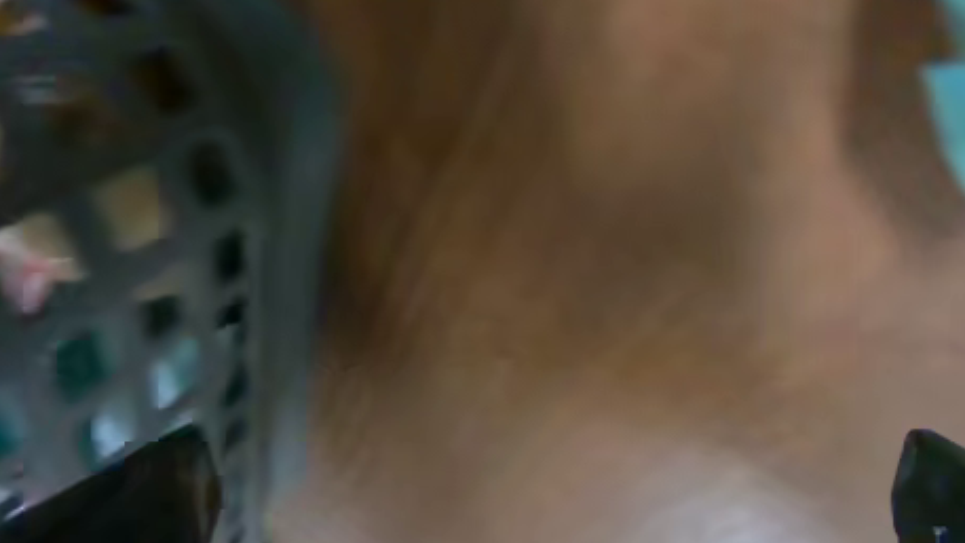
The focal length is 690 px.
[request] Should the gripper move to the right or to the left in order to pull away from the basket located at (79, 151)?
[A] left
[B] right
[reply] B
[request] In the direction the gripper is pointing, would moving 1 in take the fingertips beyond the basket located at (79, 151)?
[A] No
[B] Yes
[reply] A
